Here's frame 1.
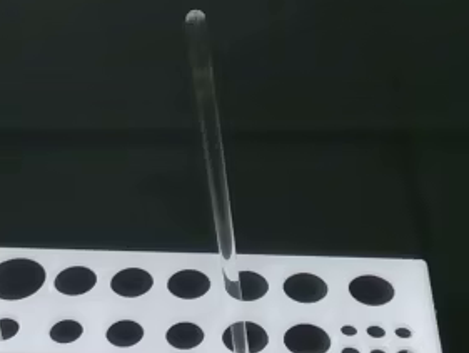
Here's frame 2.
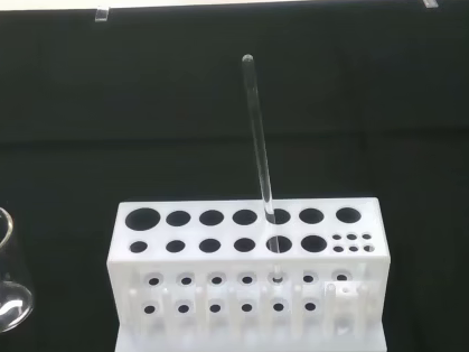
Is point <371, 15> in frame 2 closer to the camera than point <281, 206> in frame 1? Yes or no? no
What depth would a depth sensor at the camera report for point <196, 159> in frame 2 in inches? 30.6
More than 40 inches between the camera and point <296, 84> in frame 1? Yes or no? no
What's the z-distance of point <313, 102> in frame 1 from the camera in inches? 29.7
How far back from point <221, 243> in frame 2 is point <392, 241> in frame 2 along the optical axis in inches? 4.4
